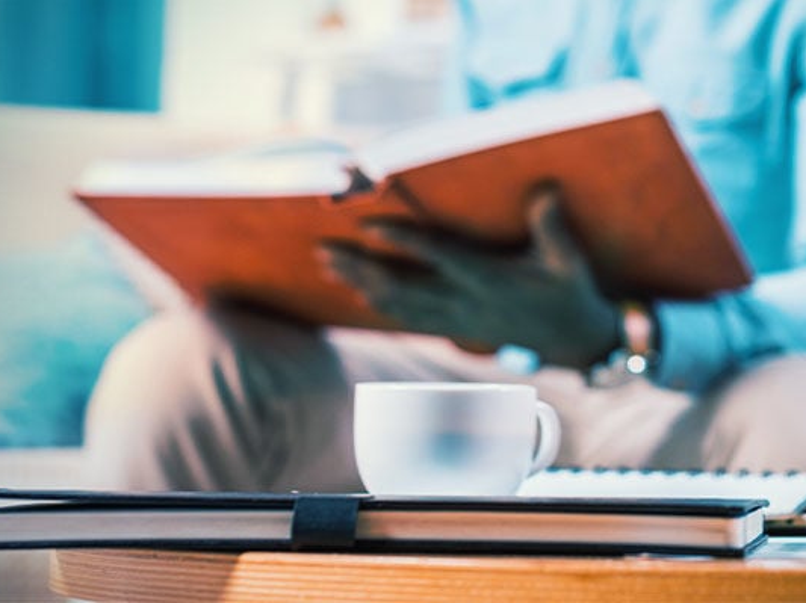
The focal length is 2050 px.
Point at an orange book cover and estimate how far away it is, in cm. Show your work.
Pixel: (430, 188)
Edges: (103, 219), (706, 192)
Apparent size = √((706 − 103)² + (219 − 192)²) = 604 px
Real size ≈ 34.8 cm
Depth = focal length × real size / apparent size = 2050 × 34.8 / 604 = 118.1 cm
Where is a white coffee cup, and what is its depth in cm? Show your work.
Pixel: (451, 437)
Edges: (356, 439), (560, 437)
Apparent size = √((560 − 356)² + (439 − 437)²) = 204 px
Real size ≈ 7.5 cm
Depth = focal length × real size / apparent size = 2050 × 7.5 / 204 = 75.4 cm
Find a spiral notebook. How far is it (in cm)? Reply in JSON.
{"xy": [691, 487], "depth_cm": 84.2}
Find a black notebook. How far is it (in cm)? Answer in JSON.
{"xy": [350, 520], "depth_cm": 67.1}
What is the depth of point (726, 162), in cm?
170.3
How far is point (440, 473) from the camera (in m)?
0.76
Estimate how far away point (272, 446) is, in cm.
143.6
